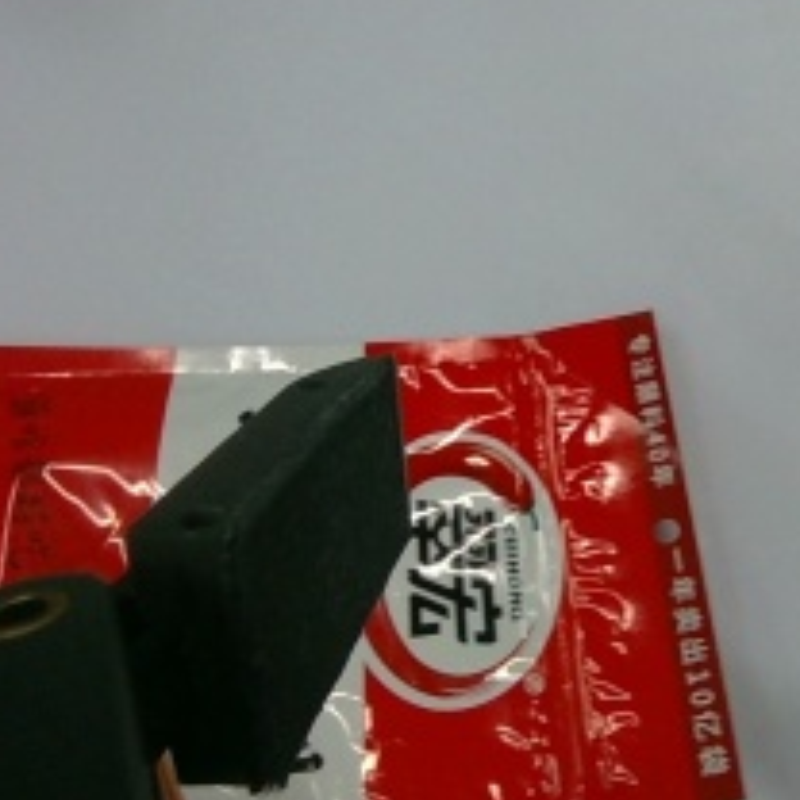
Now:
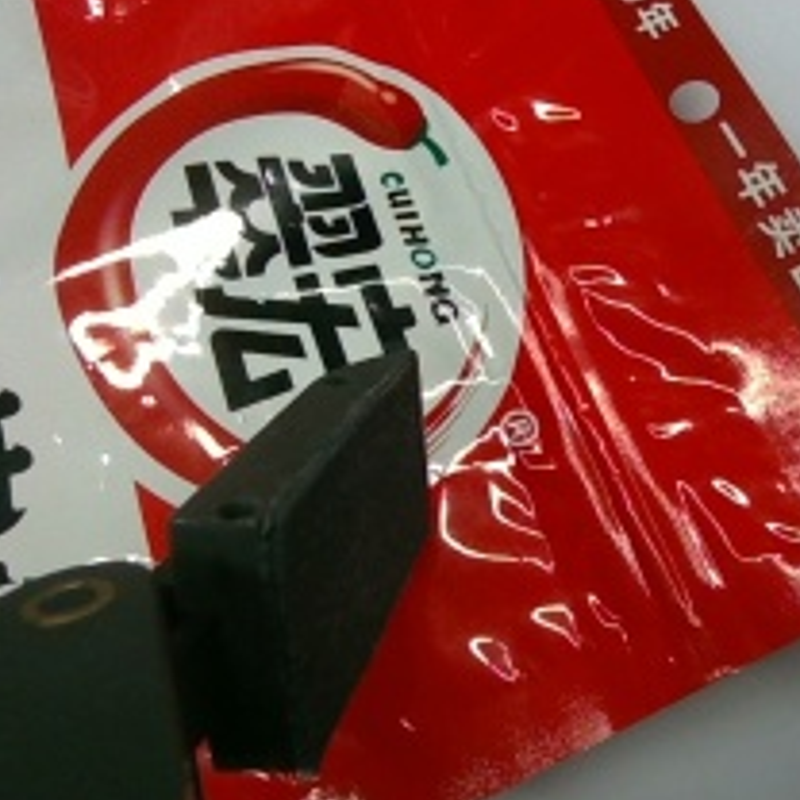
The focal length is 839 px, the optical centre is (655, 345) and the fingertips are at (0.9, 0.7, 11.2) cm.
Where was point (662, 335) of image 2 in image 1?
[614, 653]
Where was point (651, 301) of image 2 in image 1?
[615, 631]
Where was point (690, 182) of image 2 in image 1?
[650, 578]
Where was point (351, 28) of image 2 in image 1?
[512, 433]
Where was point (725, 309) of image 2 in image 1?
[645, 651]
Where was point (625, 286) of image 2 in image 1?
[604, 621]
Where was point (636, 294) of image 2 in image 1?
[609, 625]
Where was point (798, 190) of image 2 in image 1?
[699, 598]
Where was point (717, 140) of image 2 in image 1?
[670, 557]
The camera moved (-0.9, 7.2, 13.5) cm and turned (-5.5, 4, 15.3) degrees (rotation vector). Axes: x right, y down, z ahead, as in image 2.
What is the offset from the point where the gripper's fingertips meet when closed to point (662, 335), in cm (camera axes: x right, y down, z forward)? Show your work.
In image 1: (614, 653)
Lens distortion: small
Corrected for the turn = (614, 653) rotated by (5.5, -4, -15.3) degrees = (628, 573)
Parallax in y = 573 - 335 = 238 px
Pixels from centre = 573 - 345 = 228 px
Depth = (focal length × move down - pixels from centre × move ahead) / parallax = (839 × 7.2 - 228 × 13.5) / 238 = (6040.8 - 3078) / 238 = 2962.8 / 238 = 12.4 cm
Right of the camera = (x - centre x) × depth / focal length = (662 - 655) × 12.4 / 839 = 0.1 cm
Down from the camera = (y - centre y) × depth / focal length = (335 - 345) × 12.4 / 839 = -0.1 cm
Offset = (right, down, depth) - fingertips = (0.1, -0.1, 12.4) - (0.9, 0.7, 11.2) = (-0.8, -0.8, 1.2) cm
Would closing now pinch that exact spot? maybe
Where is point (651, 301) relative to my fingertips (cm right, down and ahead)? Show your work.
In image 1: (615, 631)
Lens distortion: small
Corrected for the turn = (615, 631) rotated by (5.5, -4, -15.3) degrees = (623, 553)
Parallax in y = 553 - 301 = 252 px
Pixels from centre = 553 - 345 = 208 px
Depth = (focal length × move down - pixels from centre × move ahead) / parallax = (839 × 7.2 - 208 × 13.5) / 252 = (6040.8 - 2808) / 252 = 3232.8 / 252 = 12.8 cm
Right of the camera = (x - centre x) × depth / focal length = (651 - 655) × 12.8 / 839 = -0.1 cm
Down from the camera = (y - centre y) × depth / focal length = (301 - 345) × 12.8 / 839 = -0.7 cm
Offset = (right, down, depth) - fingertips = (-0.1, -0.7, 12.8) - (0.9, 0.7, 11.2) = (-1.0, -1.4, 1.6) cm
Would closing now pinch that exact spot? no
